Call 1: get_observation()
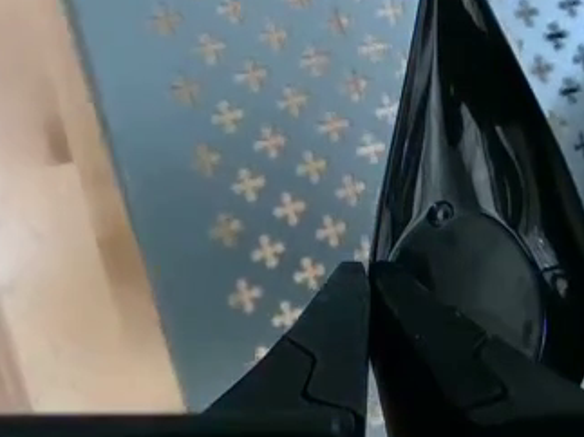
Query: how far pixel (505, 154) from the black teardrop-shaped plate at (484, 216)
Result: ~1.2 centimetres
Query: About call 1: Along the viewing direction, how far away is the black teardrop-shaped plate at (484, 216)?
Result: ~10.4 centimetres
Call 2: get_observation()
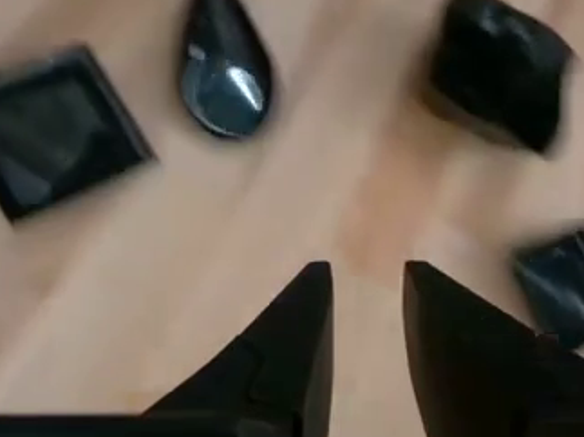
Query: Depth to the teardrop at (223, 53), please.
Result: ~27.2 centimetres
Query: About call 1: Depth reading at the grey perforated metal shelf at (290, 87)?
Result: ~13.9 centimetres
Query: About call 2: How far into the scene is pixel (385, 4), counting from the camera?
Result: ~33.8 centimetres
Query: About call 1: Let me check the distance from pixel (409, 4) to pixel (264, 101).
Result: ~4.7 centimetres
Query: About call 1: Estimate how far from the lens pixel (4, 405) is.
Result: ~26.3 centimetres
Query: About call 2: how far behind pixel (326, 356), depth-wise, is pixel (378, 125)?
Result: ~22.9 centimetres
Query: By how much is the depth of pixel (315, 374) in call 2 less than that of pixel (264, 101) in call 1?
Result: 6.6 centimetres
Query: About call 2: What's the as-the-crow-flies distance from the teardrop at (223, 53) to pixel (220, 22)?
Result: ~1.5 centimetres
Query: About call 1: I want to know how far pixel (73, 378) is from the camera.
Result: ~27.2 centimetres
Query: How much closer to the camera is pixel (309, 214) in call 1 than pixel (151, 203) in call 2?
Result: 11.7 centimetres
